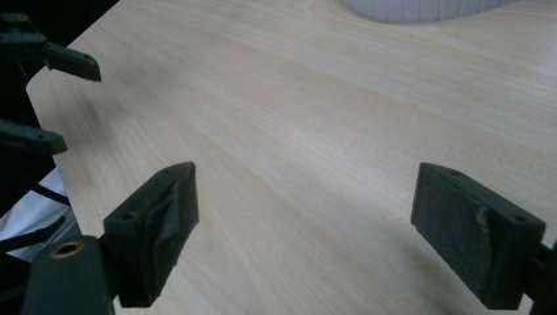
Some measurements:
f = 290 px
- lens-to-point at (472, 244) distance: 7.1 cm
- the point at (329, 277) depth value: 12.6 cm
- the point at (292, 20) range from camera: 23.5 cm
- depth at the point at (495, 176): 12.0 cm
